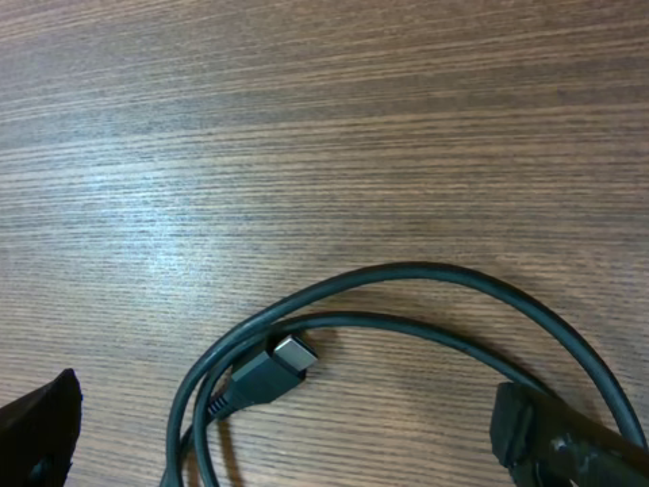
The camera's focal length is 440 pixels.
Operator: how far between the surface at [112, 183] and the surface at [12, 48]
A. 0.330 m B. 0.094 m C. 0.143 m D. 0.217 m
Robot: B
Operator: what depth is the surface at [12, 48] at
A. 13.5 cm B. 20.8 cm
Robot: B
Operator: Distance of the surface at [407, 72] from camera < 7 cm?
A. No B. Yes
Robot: A
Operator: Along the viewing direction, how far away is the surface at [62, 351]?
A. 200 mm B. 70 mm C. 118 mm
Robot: A
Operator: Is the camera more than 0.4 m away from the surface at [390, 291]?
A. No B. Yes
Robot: A
